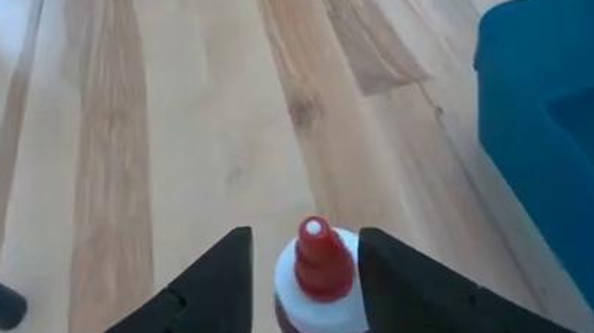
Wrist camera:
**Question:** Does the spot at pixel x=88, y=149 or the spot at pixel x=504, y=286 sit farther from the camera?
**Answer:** spot at pixel x=88, y=149

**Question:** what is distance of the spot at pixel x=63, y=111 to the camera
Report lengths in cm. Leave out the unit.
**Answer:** 31.2

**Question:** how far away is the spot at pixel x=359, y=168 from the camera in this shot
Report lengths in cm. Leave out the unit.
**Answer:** 25.2

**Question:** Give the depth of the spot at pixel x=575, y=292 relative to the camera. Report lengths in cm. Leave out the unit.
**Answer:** 20.3

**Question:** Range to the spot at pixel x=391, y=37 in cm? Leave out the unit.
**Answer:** 30.4

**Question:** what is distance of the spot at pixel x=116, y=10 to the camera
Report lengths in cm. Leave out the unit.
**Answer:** 36.9

